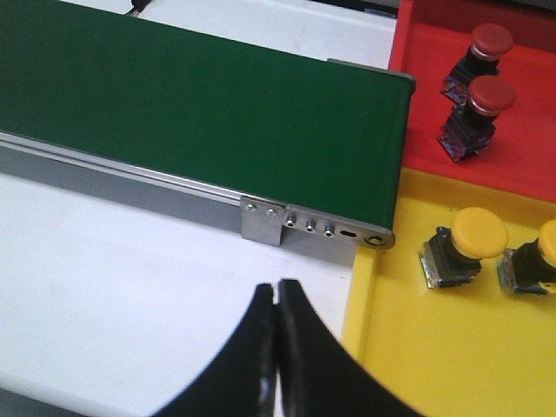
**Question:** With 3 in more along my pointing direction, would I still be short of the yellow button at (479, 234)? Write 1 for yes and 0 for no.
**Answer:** 1

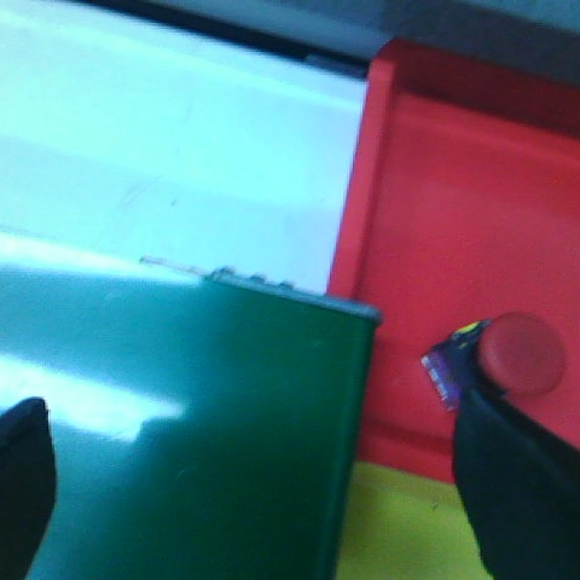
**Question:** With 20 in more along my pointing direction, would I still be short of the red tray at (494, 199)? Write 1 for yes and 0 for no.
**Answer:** 0

